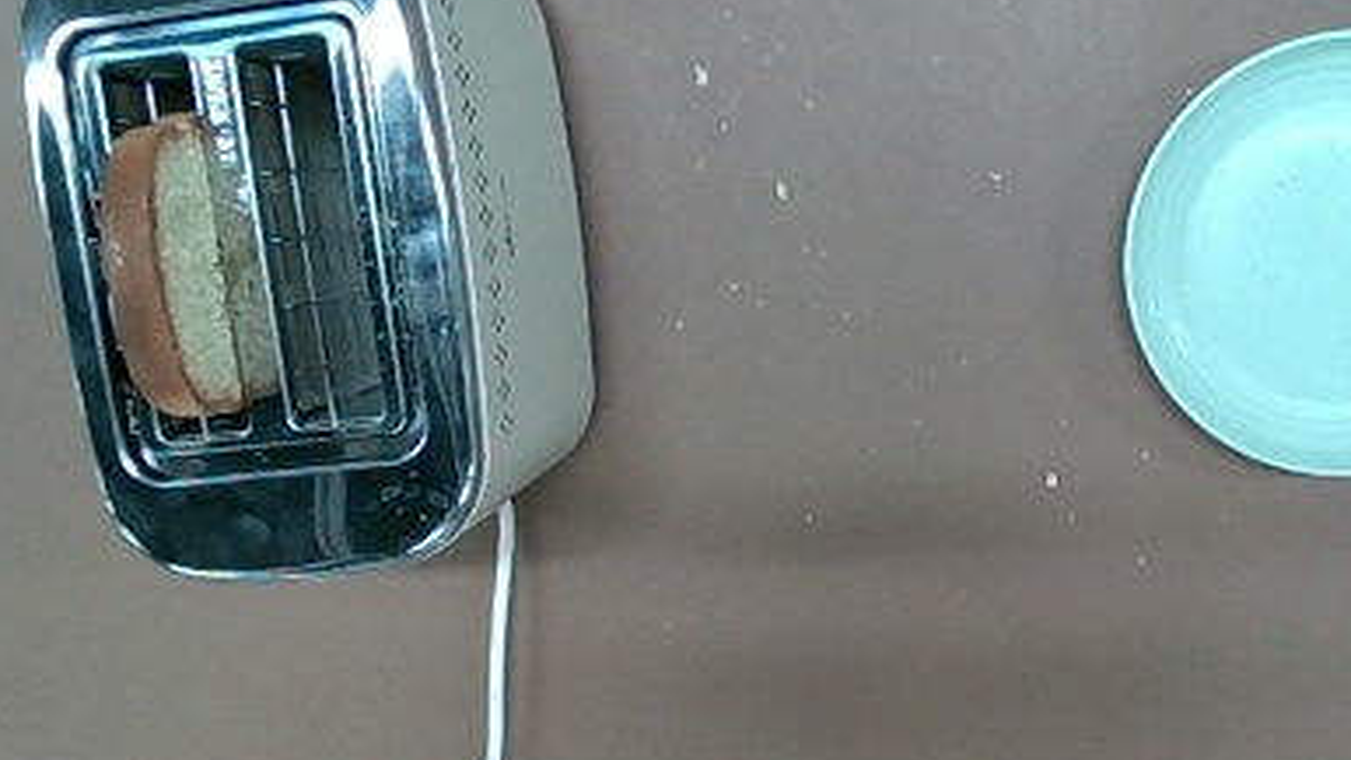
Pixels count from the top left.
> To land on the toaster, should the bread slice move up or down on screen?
up
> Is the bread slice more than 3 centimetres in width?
yes
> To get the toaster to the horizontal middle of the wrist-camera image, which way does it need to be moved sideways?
right
